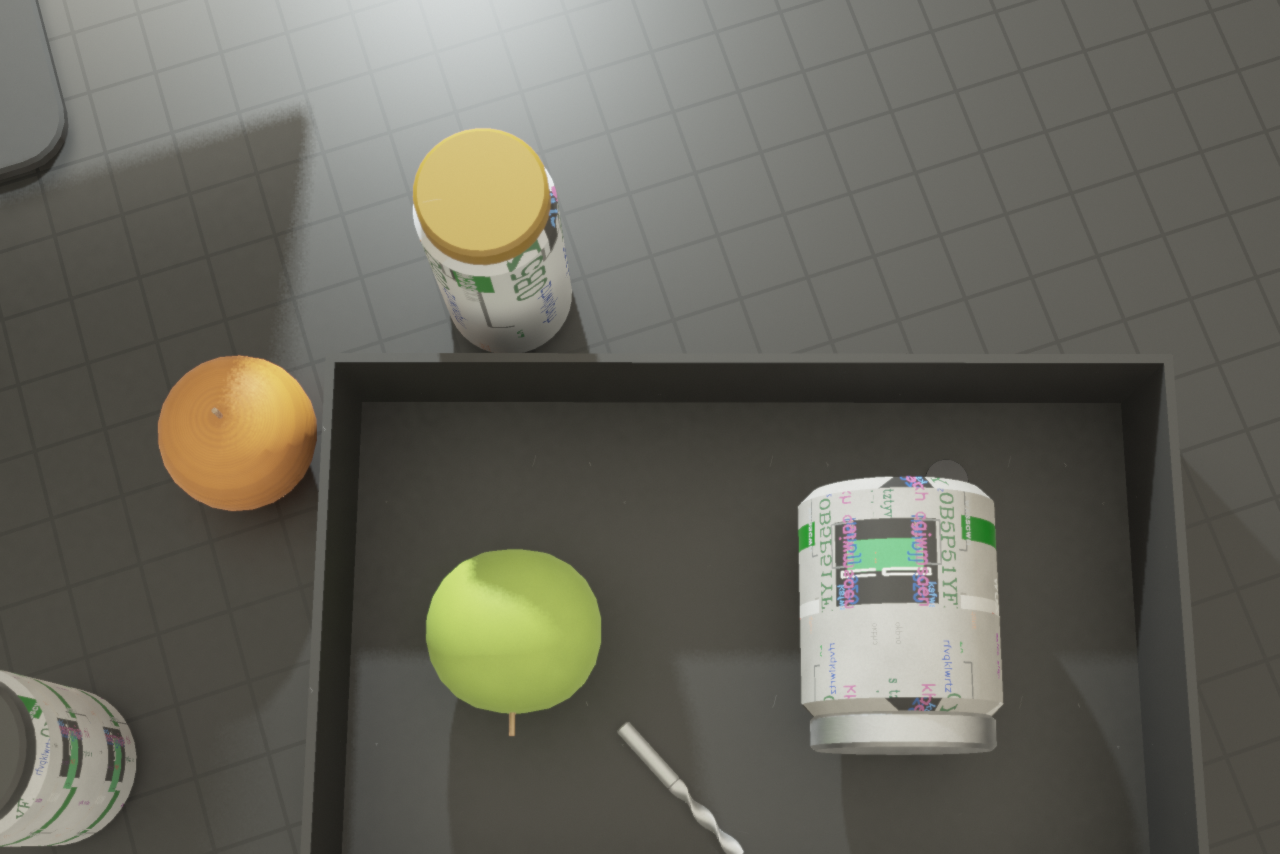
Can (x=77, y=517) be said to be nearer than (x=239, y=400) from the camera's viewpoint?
No

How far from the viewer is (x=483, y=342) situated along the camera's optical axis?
2.660 ft

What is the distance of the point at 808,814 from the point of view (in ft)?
2.54

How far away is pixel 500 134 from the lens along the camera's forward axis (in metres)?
0.70

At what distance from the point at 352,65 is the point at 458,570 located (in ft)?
0.95

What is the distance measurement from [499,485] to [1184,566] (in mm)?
318

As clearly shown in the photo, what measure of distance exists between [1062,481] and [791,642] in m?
0.15

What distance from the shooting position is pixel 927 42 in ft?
2.84

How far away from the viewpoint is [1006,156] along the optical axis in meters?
0.85

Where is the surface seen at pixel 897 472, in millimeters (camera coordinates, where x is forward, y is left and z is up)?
(810, -125, -22)

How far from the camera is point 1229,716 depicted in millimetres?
784

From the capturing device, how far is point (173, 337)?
0.83 m

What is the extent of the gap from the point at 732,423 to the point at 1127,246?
8.65 inches

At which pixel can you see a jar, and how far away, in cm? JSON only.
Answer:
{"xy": [494, 239], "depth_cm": 69.1}

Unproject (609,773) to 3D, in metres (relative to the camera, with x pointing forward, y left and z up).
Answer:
(0.778, 0.014, -0.161)

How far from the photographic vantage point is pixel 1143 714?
30.63 inches

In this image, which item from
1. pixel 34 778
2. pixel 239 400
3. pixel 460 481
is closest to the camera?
pixel 34 778

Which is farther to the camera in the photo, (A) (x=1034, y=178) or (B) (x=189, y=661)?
(A) (x=1034, y=178)
